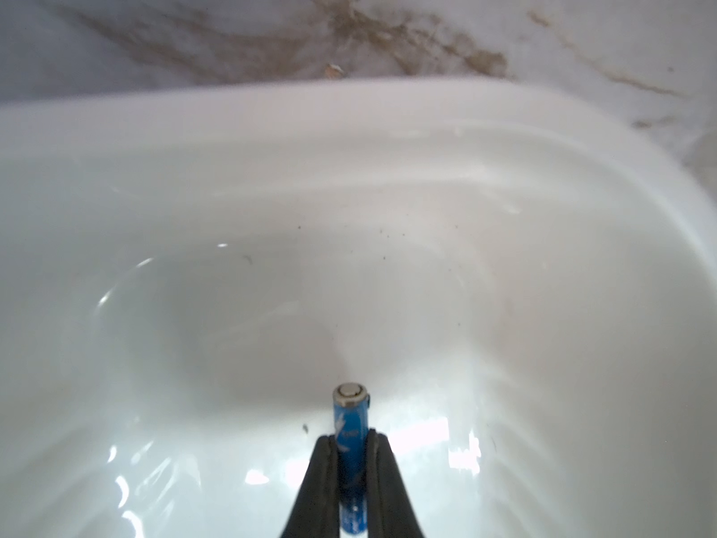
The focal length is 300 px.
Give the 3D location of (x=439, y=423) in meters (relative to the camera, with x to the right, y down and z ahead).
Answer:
(0.030, 0.055, 0.113)

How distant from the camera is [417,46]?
0.321ft

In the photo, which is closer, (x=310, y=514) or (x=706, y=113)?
(x=310, y=514)

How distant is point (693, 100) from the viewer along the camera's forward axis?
0.107 meters

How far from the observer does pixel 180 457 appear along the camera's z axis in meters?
0.101

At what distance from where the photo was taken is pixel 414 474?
11.3cm

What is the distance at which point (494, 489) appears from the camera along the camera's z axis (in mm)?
116

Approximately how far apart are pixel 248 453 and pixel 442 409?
72 mm

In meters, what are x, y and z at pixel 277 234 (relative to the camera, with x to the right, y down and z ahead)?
(-0.026, -0.010, 0.097)

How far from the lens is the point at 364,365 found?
4.23 inches

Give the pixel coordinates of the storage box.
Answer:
(579, 187)

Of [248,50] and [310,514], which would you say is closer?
[310,514]

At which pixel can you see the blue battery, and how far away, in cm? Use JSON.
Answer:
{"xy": [350, 409], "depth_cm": 8.0}

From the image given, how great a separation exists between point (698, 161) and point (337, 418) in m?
0.147

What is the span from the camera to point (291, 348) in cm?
10.3

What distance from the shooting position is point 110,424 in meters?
0.096

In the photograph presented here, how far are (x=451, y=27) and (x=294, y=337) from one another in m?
0.107

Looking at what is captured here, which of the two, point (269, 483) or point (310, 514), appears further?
point (269, 483)

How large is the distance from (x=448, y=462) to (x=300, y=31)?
0.488 ft
